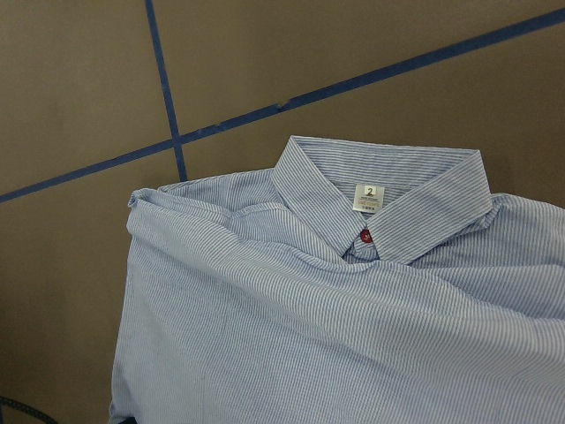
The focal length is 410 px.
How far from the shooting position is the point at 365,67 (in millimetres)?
358

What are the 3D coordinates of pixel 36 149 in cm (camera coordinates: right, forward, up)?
(-31.8, 52.5, 7.8)

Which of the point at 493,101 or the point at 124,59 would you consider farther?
the point at 124,59

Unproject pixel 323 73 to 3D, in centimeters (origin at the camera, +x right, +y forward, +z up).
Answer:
(3.6, 37.2, 12.5)

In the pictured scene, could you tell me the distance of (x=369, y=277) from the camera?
13.96 inches

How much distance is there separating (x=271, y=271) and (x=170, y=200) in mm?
136

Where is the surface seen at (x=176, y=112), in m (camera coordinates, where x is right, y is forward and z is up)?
(-0.115, 0.437, 0.105)

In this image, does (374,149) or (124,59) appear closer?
(374,149)

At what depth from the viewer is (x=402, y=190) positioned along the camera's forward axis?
349 mm

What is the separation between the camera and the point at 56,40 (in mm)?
505

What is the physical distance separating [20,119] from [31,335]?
0.936 ft

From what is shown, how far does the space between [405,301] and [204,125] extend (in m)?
0.260

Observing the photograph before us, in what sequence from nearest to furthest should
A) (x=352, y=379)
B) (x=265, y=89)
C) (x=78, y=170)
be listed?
(x=352, y=379) < (x=265, y=89) < (x=78, y=170)

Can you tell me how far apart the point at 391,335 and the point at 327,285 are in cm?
6.7

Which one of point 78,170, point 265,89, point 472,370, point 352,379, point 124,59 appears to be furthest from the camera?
point 78,170

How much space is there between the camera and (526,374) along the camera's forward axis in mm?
307

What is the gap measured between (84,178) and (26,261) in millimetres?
153

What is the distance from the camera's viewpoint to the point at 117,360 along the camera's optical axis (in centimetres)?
46.7

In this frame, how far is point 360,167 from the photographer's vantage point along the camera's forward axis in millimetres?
360

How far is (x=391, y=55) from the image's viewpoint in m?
0.351

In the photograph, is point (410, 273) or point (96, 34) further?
point (96, 34)

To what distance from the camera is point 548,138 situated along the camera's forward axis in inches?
12.24

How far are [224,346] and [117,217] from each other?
194 millimetres
